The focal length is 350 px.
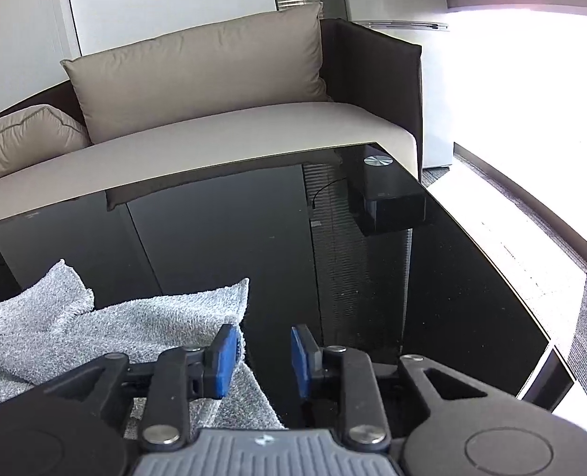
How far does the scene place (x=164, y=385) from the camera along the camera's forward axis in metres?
0.070

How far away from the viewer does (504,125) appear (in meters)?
1.165

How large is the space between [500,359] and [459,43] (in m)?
1.542

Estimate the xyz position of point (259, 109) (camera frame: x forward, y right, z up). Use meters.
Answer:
(1.053, -0.103, 0.407)

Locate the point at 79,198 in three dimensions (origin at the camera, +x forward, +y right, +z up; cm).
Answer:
(50.6, -35.8, 7.0)

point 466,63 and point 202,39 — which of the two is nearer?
point 202,39

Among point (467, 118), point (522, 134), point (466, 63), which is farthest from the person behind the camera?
point (467, 118)

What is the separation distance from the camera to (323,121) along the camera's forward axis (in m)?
0.832

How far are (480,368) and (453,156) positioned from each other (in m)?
1.588

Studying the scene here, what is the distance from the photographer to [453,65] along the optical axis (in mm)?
1305

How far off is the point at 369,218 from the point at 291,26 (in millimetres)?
999

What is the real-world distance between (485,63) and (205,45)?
1078 mm

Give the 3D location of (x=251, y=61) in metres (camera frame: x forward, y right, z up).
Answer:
(1.057, -0.131, 0.593)

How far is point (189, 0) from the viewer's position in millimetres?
1180

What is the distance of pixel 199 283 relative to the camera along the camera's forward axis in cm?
26.6

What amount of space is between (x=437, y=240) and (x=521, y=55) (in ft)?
3.672

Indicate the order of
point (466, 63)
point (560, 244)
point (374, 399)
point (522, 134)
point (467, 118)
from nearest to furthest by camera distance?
point (374, 399) → point (560, 244) → point (522, 134) → point (466, 63) → point (467, 118)

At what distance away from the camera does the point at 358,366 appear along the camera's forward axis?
85 millimetres

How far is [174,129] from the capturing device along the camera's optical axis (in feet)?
3.250

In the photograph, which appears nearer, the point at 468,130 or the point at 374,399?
the point at 374,399

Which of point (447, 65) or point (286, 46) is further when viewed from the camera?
point (447, 65)

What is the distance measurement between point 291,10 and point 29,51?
49.45 inches

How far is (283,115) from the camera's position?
0.941 m
